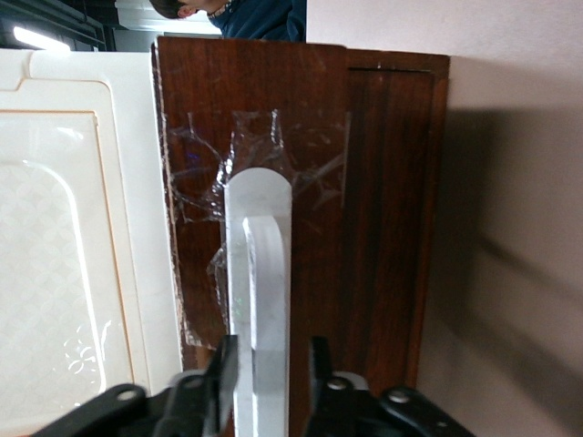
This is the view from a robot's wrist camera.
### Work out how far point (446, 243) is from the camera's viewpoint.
About 0.277 m.

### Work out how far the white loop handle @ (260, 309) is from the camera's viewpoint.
About 0.142 m.

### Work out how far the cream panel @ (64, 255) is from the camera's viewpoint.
About 0.256 m.

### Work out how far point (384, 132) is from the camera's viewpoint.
About 0.260 m.

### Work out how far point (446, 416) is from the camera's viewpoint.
About 0.099 m.

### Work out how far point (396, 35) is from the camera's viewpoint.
About 0.335 m.

